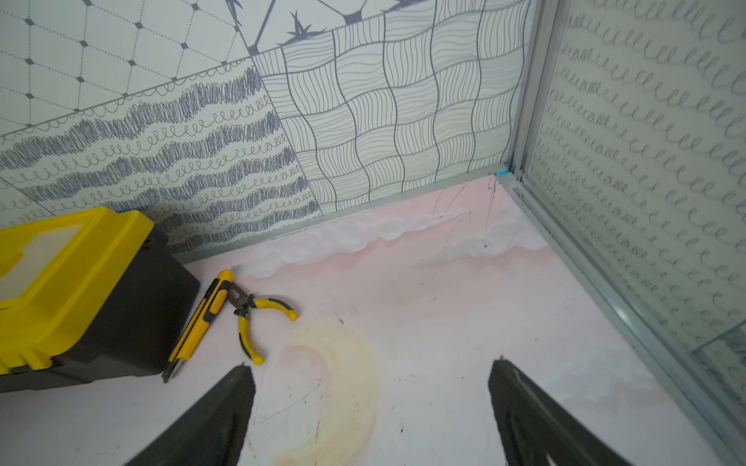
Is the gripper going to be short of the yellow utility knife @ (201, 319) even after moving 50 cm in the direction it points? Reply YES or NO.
NO.

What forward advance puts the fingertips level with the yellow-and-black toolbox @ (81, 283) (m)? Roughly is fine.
Looks like 0.18 m.

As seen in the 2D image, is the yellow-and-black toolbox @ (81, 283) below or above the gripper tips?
In the 2D image, the yellow-and-black toolbox @ (81, 283) is above the gripper tips.

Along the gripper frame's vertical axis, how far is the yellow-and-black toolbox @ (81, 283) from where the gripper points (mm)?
You'd move 97 mm down.

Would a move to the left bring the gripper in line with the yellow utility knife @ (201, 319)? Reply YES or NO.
YES.

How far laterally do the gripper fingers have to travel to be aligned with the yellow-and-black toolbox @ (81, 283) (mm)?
331 mm to the left, approximately.

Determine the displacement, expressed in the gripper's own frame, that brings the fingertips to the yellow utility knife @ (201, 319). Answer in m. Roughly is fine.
Move the gripper 0.25 m to the left, 0.20 m down and 0.23 m forward.

